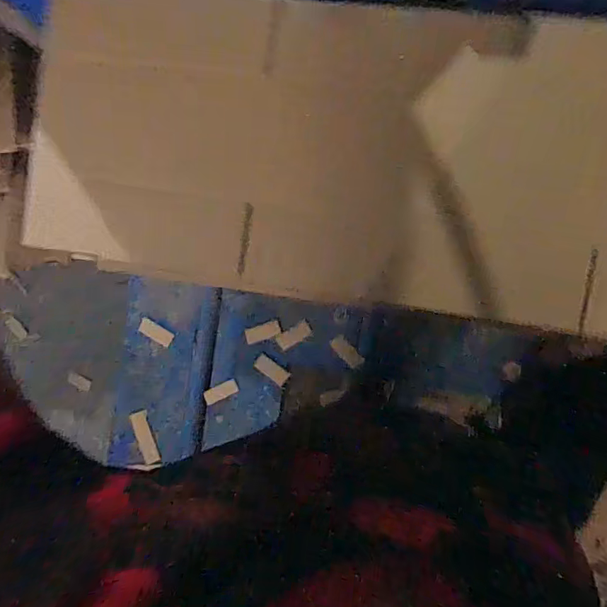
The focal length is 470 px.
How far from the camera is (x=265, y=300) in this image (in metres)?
0.478

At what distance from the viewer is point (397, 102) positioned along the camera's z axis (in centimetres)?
45.8

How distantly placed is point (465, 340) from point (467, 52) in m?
0.276

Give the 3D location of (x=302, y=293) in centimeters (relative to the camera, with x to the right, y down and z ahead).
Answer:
(-0.1, -1.0, 48.2)

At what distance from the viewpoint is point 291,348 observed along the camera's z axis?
1.557 feet

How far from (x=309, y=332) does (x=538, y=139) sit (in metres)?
0.289

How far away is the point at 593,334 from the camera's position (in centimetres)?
43.1

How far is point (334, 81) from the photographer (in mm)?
462

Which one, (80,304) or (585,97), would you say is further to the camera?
(80,304)

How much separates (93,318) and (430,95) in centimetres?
43.6

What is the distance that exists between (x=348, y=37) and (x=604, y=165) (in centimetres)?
27.0

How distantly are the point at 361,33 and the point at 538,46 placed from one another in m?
0.166

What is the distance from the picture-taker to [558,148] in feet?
1.447

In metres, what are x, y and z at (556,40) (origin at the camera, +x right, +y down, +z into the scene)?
(0.237, -0.246, 0.436)

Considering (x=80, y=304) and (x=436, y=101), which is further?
(x=80, y=304)

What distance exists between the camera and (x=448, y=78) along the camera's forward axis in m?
0.450

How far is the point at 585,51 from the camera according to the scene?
0.430m

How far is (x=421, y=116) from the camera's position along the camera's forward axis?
454 mm

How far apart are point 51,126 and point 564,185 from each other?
511 mm

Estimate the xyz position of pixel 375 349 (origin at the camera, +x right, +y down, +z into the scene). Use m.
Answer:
(0.072, 0.047, 0.468)
